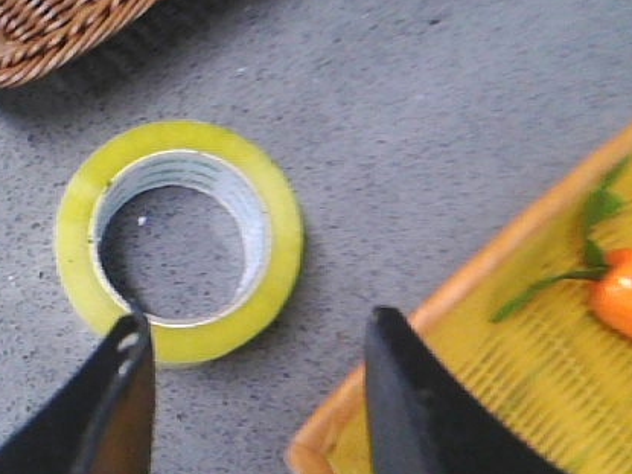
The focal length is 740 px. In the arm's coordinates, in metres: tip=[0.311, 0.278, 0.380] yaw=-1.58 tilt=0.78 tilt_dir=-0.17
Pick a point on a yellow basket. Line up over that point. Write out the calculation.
Yellow basket: at (620, 413)
Where the gripper would land: (173, 446)
Offset right in the image ≈ 0.224 m
Offset up in the image ≈ 0.011 m
Image right, in the arm's axes = (cos(yaw), sin(yaw)) = (cos(-1.58), sin(-1.58)) = (-0.009, -1.000)
Image up, in the arm's axes = (-sin(yaw), cos(yaw)) = (1.000, -0.009)
Move = offset right × image right + offset up × image up = 0.224 × (-0.009, -1.000) + 0.011 × (1.000, -0.009) = (0.009, -0.224) m
Target = tip + move = (0.311, 0.278) + (0.009, -0.224) = (0.320, 0.054) m
Distance to move = √(0.009² + (-0.224)²) = 0.224 m
Lined up before moving (within 0.02 m)? 0.224 ≥ 0.02, so no
